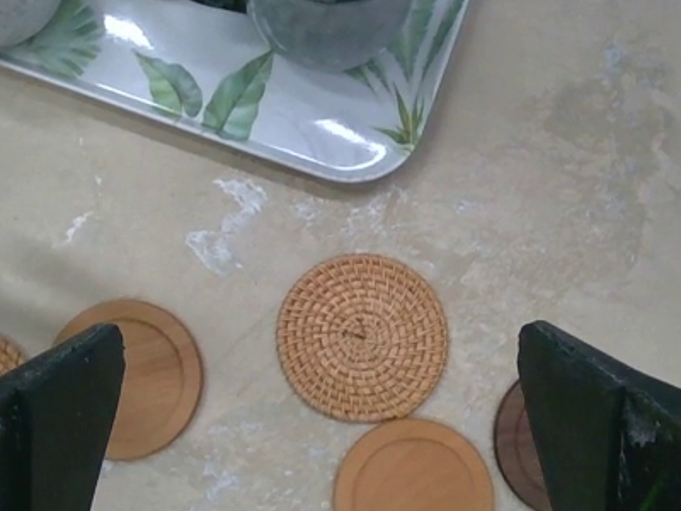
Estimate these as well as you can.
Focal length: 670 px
The woven coaster at pixel column 360, row 329 is approximately 99 mm in width.
